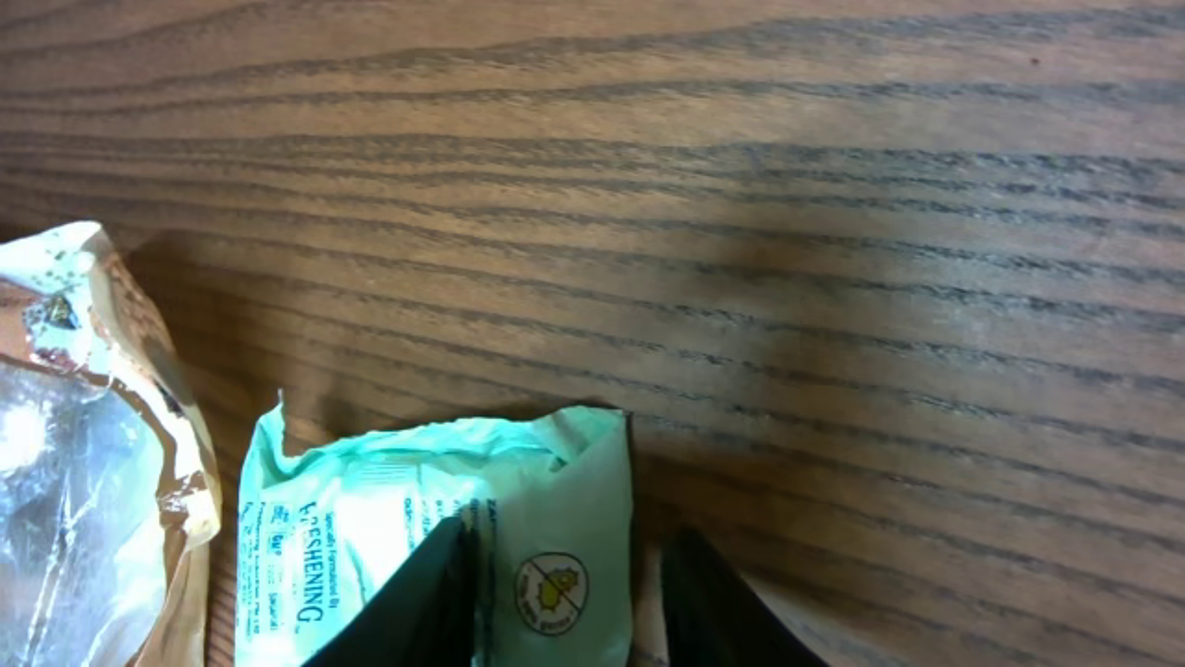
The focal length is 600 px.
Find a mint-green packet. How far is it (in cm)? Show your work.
Pixel: (343, 506)
Endpoints: (239, 536), (628, 536)
Size in the image = 628 - 239 = 389 px
Actual size ≈ 7.1 cm
Depth = focal length * actual size / size in the image = 600 * 7.1 / 389 = 11.0 cm
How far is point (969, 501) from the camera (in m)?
0.09
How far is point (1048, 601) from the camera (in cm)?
9.0
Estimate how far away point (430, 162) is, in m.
0.12
